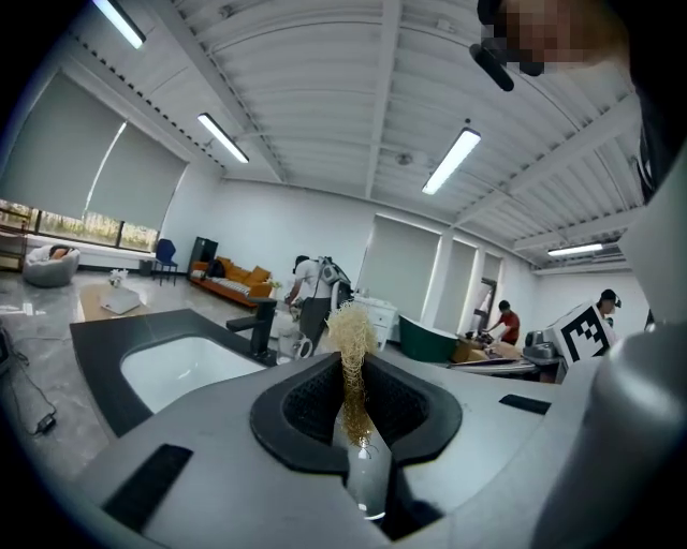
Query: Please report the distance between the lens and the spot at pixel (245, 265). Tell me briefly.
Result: About 318 centimeters from the camera.
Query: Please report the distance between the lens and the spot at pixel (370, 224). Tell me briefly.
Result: About 328 centimeters from the camera.
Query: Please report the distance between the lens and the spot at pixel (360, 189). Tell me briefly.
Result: About 307 centimeters from the camera.
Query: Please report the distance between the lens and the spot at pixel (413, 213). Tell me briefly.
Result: About 328 centimeters from the camera.
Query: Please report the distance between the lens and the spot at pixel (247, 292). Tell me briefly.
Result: About 246 centimeters from the camera.
